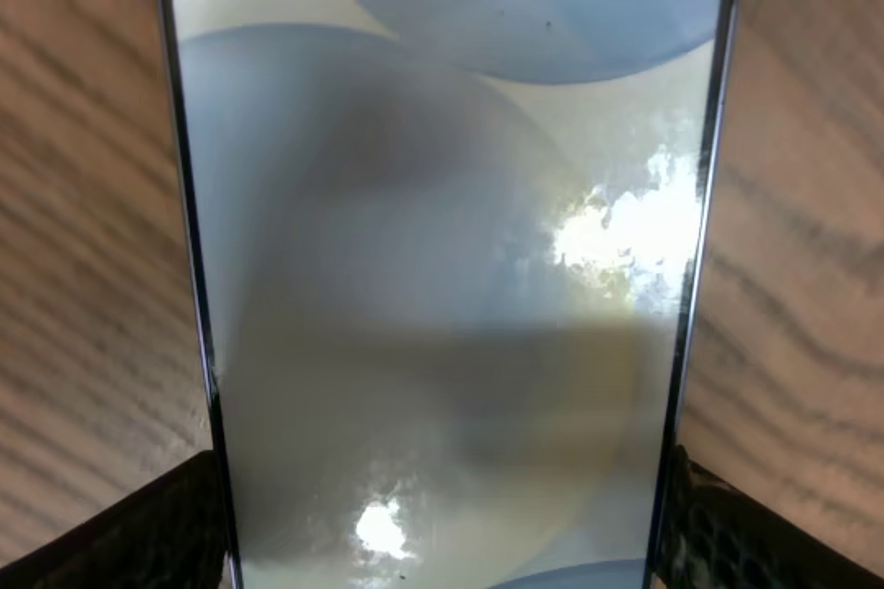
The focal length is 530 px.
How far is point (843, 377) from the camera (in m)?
0.10
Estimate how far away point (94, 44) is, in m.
0.08
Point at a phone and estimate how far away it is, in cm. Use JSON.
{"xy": [446, 149], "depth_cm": 7.5}
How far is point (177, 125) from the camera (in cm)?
8.2
